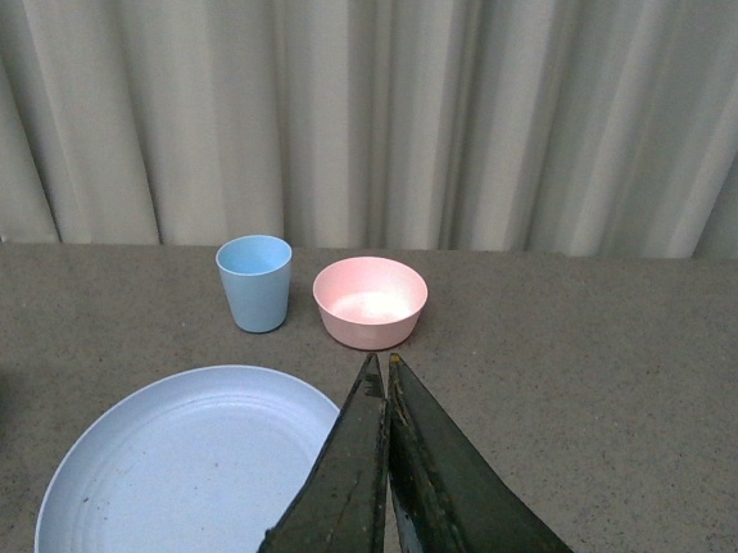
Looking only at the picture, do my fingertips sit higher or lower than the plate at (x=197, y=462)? Higher.
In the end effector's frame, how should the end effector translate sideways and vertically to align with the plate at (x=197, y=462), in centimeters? Left: 11.0 centimeters / down: 27.1 centimeters.
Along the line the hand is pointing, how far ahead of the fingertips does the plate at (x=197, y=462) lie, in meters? 0.184 meters.
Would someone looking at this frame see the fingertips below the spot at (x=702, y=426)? No.
